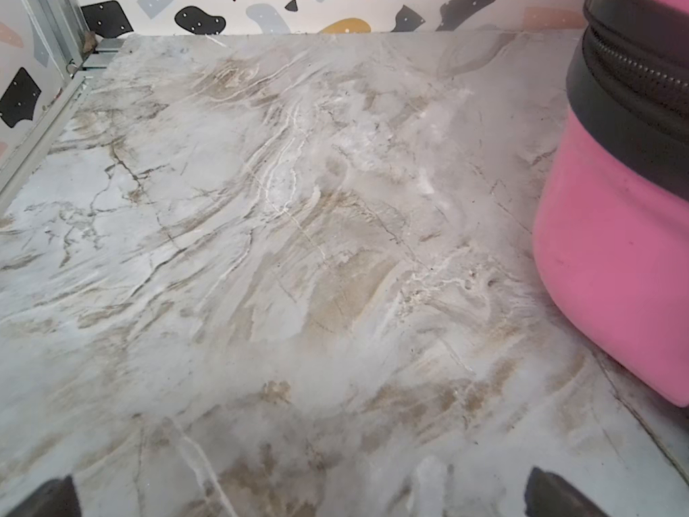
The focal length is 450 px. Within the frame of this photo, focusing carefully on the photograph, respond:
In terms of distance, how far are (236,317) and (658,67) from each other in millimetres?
181

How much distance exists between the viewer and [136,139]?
0.313 metres

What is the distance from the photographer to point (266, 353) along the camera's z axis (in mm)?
210

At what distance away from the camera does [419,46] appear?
380 mm

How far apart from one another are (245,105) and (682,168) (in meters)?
0.282

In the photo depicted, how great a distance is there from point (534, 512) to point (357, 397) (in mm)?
106

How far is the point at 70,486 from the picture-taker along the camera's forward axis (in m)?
0.088

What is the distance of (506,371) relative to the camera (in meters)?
0.206

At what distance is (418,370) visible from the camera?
206mm

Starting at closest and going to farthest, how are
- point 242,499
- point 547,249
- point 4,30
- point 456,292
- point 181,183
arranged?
point 242,499 → point 547,249 → point 456,292 → point 181,183 → point 4,30

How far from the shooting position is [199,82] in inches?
14.10

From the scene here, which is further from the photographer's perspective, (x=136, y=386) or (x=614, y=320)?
(x=136, y=386)

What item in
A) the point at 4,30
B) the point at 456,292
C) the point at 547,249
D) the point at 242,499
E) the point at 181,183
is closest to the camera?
the point at 242,499

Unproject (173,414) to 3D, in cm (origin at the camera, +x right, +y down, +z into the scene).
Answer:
(-7.4, 6.2, 19.1)

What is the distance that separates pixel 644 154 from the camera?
12.7 cm

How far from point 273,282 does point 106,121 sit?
8.02 inches

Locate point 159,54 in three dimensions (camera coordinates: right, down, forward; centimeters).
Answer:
(-16.9, -17.3, 39.2)

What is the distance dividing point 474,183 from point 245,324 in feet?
0.514

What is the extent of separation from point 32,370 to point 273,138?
0.630 feet

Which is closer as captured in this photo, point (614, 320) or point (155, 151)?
point (614, 320)

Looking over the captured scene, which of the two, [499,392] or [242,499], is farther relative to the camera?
[499,392]

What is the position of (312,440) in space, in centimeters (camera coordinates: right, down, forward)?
(-1.4, 6.9, 18.6)

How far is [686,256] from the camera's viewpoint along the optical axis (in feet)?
0.451
